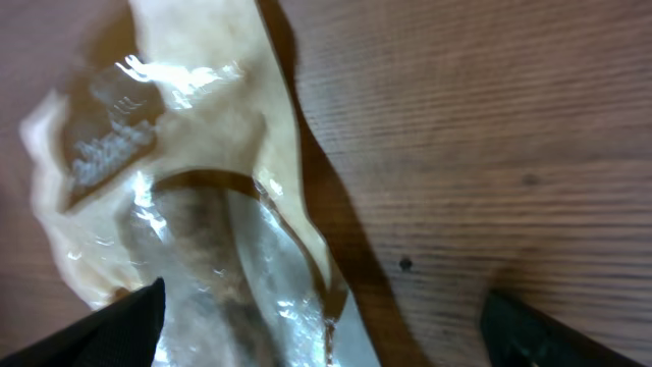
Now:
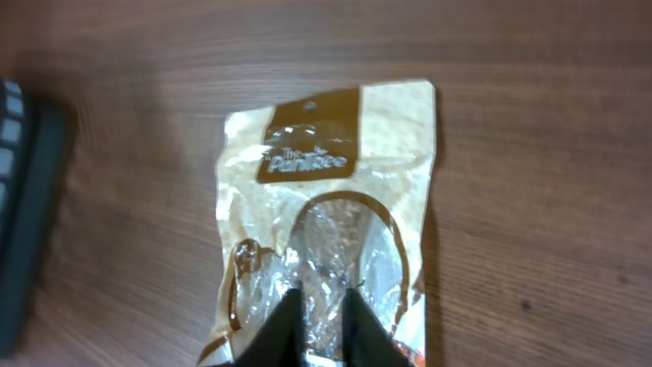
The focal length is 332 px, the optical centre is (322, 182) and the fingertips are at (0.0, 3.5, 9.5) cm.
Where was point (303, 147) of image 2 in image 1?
[98, 130]
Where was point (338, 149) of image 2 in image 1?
[137, 109]
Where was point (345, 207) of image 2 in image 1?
[171, 206]
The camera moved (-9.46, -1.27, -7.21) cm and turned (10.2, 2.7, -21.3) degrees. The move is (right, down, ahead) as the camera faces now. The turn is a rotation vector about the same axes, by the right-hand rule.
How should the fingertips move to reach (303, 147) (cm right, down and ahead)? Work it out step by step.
Same point in image 1: (98, 130)
Lens distortion: small
Corrected for the turn = (98, 130) rotated by (-10.2, -2.7, 21.3) degrees = (107, 107)
Shift in x = 107 - 303 = -196 px
Pixels from centre = 107 - 322 = -215 px
Depth = (focal length × move right - pixels from centre × move ahead) / shift = (332 × (-9.46) - (-215) × (-7.21)) / (-196) = (-3140.72 - 1550.15) / (-196) = -4690.87 / (-196) = 23.9 cm
Right of the camera = (x - centre x) × depth / focal length = (303 - 322) × 23.9 / 332 = -1.4 cm
Down from the camera = (y - centre y) × depth / focal length = (147 - 182) × 23.9 / 332 = -2.5 cm
Offset = (right, down, depth) - fingertips = (-1.4, -2.5, 23.9) - (0.0, 3.5, 9.5) = (-1.4, -6.0, 14.4) cm
Would closing now pinch that exact spot? no
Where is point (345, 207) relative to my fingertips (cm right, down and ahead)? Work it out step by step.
Same point in image 1: (171, 206)
Lens distortion: small
Corrected for the turn = (171, 206) rotated by (-10.2, -2.7, 21.3) degrees = (140, 204)
Shift in x = 140 - 345 = -205 px
Pixels from centre = 140 - 322 = -182 px
Depth = (focal length × move right - pixels from centre × move ahead) / shift = (332 × (-9.46) - (-182) × (-7.21)) / (-205) = (-3140.72 - 1312.22) / (-205) = -4452.94 / (-205) = 21.7 cm
Right of the camera = (x - centre x) × depth / focal length = (345 - 322) × 21.7 / 332 = 1.5 cm
Down from the camera = (y - centre y) × depth / focal length = (207 - 182) × 21.7 / 332 = 1.6 cm
Offset = (right, down, depth) - fingertips = (1.5, 1.6, 21.7) - (0.0, 3.5, 9.5) = (1.5, -1.9, 12.2) cm
Would closing now pinch that exact spot? no
